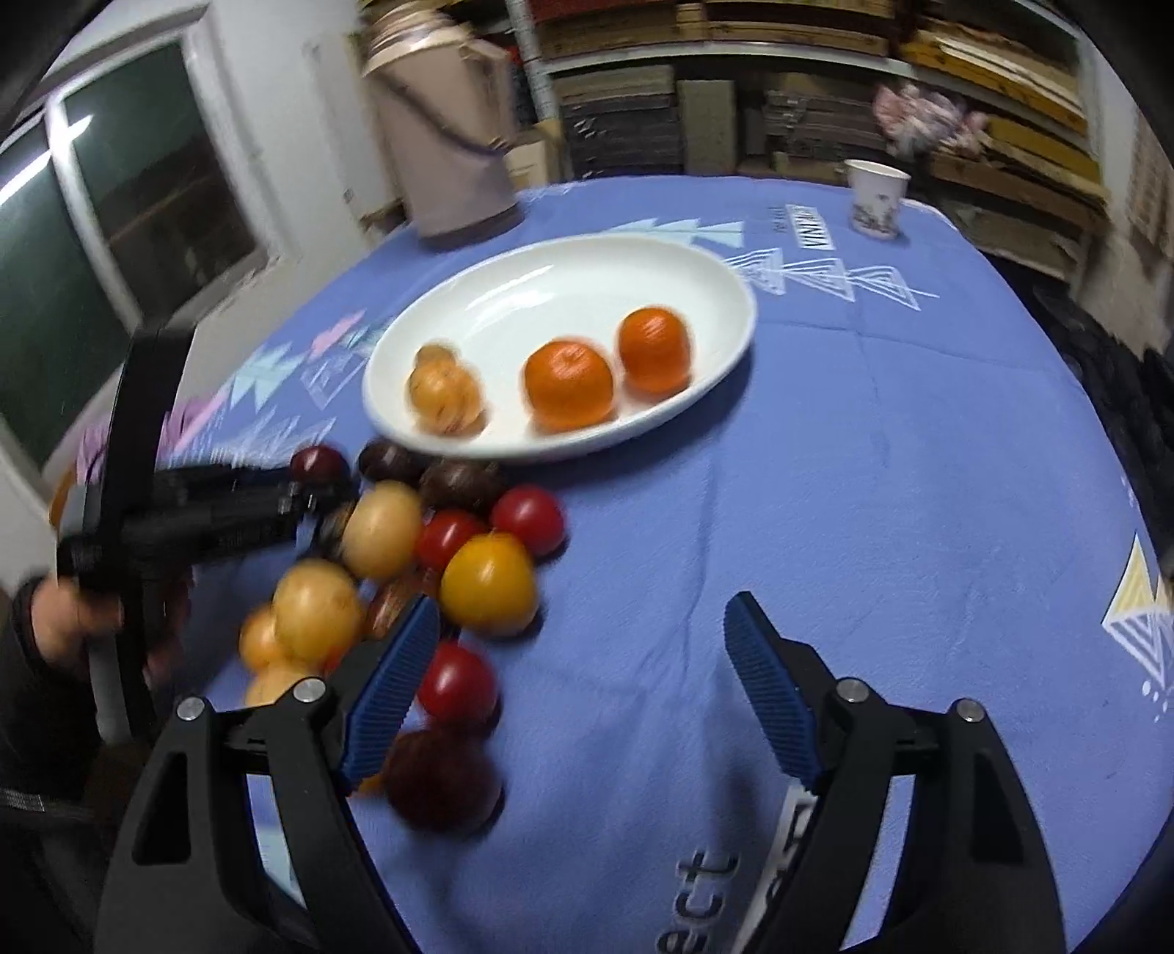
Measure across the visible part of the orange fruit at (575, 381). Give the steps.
Actual size ≈ 4.3 cm
Edge pixels: (525, 393), (612, 373)
Size in pixels = √((612 − 525)² + (393 − 373)²) = 89 px
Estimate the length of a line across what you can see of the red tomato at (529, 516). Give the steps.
Actual size ≈ 3.2 cm
Edge pixels: (501, 497), (563, 539)
Size in pixels = √((563 − 501)² + (539 − 497)²) = 75 px
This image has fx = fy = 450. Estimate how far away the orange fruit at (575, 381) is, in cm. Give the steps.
Depth = focal length × actual size ÷ size in pixels = 450 × 4.3 ÷ 89 = 21.7 cm
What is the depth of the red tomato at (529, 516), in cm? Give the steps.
Depth = focal length × actual size ÷ size in pixels = 450 × 3.2 ÷ 75 = 19.2 cm
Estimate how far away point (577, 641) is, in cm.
16.8
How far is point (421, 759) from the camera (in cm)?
11.4
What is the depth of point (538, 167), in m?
1.200
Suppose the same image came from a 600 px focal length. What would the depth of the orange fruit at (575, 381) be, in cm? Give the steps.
Depth = focal length × actual size ÷ size in pixels = 600 × 4.3 ÷ 89 = 29.0 cm
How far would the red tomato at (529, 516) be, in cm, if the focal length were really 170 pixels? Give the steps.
Depth = focal length × actual size ÷ size in pixels = 170 × 3.2 ÷ 75 = 7.3 cm
